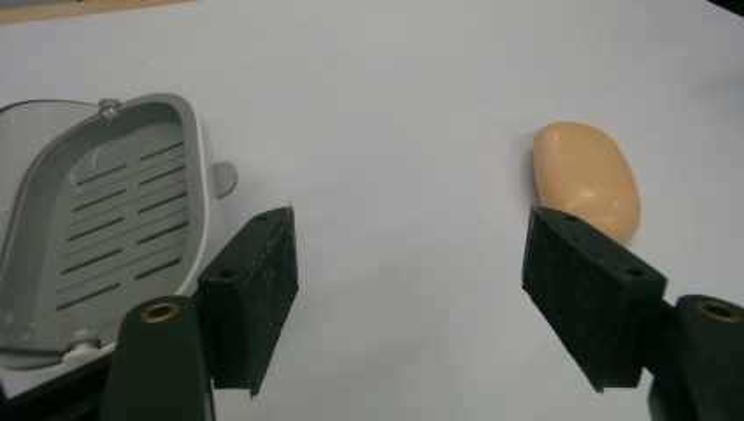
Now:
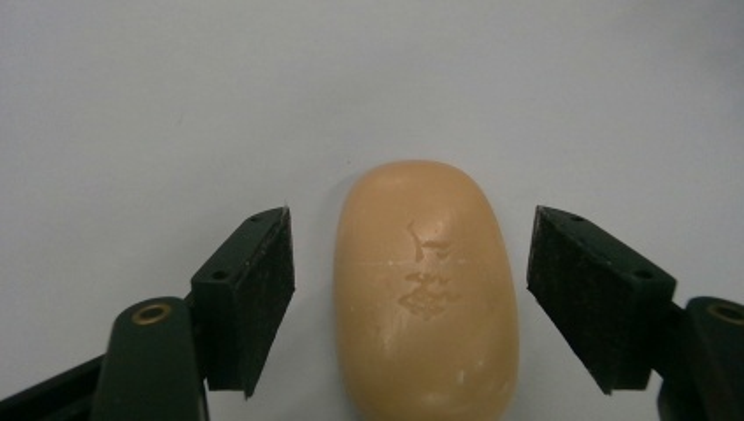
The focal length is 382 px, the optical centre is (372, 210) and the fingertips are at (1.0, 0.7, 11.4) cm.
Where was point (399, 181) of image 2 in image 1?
[557, 135]
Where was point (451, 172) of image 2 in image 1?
[591, 133]
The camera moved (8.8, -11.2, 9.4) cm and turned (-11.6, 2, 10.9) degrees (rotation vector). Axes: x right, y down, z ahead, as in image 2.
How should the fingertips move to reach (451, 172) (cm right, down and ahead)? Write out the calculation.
Match in image 1: (591, 133)
Lens distortion: small
With the camera's turn undone = (591, 133) rotated by (11.6, -2, -10.9) degrees = (562, 8)
Disparity in y = 8 - 172 = -164 px
Pixels from centre = 8 - 210 = -202 px
Depth = (focal length * move down - pixels from centre * move ahead) / disparity = (382 * (-11.2) - (-202) * 9.4) / (-164) = (-4278.4 - (-1898.8)) / (-164) = -2379.6 / (-164) = 14.5 cm
Right of the camera = (x - centre x) * depth / focal length = (451 - 372) * 14.5 / 382 = 3.0 cm
Down from the camera = (y - centre y) * depth / focal length = (172 - 210) * 14.5 / 382 = -1.4 cm
From the fingertips = (right, down, depth) - fingertips = (3.0, -1.4, 14.5) - (1.0, 0.7, 11.4) = (2.0, -2.1, 3.1) cm
Between the fingers? no
